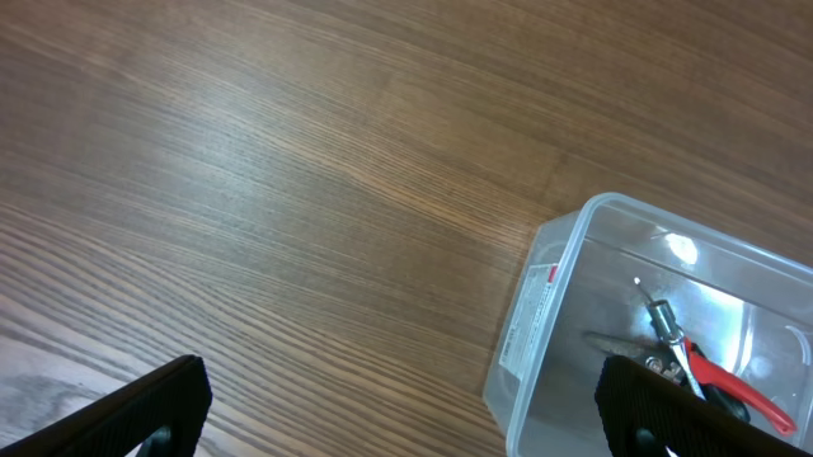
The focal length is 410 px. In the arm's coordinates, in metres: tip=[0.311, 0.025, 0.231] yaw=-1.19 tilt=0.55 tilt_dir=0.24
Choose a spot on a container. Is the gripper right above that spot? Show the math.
Container: pixel (738, 291)
Where the gripper would land: (379, 297)
Offset right in the picture ≈ 0.323 m
Offset up in the picture ≈ 0.006 m
Picture right, in the arm's axes = (cos(yaw), sin(yaw)) = (cos(-1.19), sin(-1.19)) = (0.372, -0.928)
Picture up, in the arm's axes = (-sin(yaw), cos(yaw)) = (0.928, 0.372)
Move = offset right × picture right + offset up × picture up = 0.323 × (0.372, -0.928) + 0.006 × (0.928, 0.372) = (0.126, -0.298) m
Goal = tip + move = (0.311, 0.025) + (0.126, -0.298) = (0.437, -0.273) m
Distance to move = √(0.126² + (-0.298)²) = 0.324 m
Lined up (within 0.02 m)? 0.324 ≥ 0.02, so no
